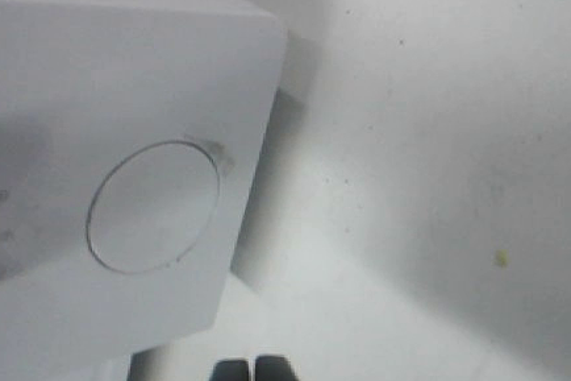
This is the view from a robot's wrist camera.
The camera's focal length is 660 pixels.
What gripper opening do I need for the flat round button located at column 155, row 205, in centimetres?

~3.2 centimetres

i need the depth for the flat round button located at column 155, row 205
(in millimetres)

~141 millimetres

